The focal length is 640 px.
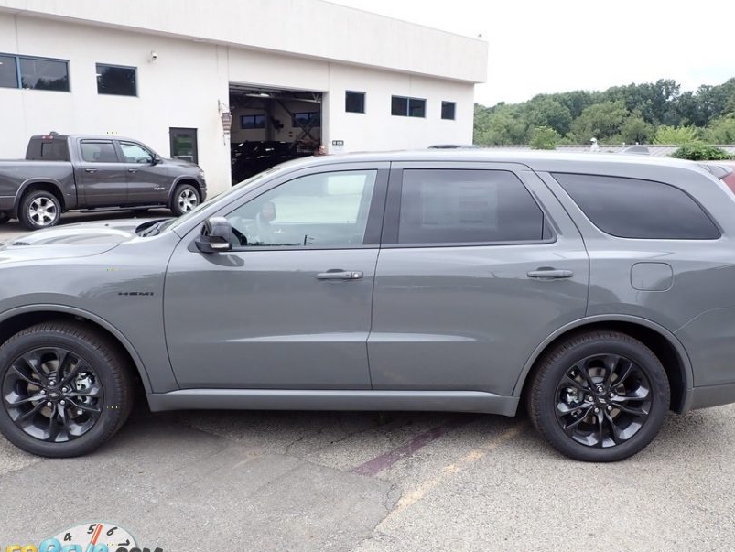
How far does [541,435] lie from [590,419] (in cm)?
31

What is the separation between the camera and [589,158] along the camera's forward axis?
394cm

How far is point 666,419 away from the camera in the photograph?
4464mm

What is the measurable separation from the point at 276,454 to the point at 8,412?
1.59m

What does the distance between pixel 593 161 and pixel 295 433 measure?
8.32ft

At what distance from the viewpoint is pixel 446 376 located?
3.72 metres

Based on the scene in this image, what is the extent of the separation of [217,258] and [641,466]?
2.76m

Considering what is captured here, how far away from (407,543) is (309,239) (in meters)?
1.74

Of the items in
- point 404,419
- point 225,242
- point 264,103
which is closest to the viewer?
point 225,242

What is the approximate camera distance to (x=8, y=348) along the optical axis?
12.0 ft

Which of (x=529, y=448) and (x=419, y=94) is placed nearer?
(x=529, y=448)

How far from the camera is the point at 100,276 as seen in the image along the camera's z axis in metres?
3.63

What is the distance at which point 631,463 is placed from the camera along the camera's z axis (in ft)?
12.5

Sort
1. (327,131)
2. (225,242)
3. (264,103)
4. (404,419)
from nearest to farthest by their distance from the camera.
(225,242), (404,419), (327,131), (264,103)

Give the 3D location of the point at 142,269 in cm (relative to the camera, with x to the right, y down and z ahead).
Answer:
(-129, -4, 365)

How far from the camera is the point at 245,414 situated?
441 cm

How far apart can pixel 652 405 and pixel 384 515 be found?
67.7 inches

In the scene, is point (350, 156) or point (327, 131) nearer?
point (350, 156)

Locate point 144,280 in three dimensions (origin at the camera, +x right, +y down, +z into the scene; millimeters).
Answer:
(-1279, 26, 3640)

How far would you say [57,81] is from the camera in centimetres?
1617

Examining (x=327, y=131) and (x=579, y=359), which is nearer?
(x=579, y=359)

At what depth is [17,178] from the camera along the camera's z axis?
12.1 meters

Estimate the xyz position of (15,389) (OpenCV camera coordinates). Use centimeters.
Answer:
(-208, 67, 375)
